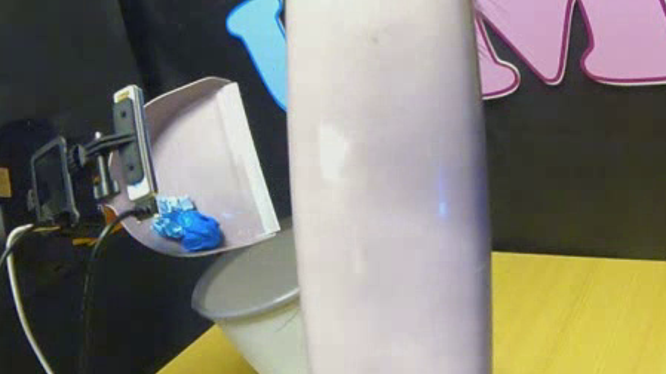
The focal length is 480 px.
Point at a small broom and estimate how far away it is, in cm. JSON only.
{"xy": [393, 256], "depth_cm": 8.5}
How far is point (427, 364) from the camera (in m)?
0.088
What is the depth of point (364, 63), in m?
0.082
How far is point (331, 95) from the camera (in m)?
0.084
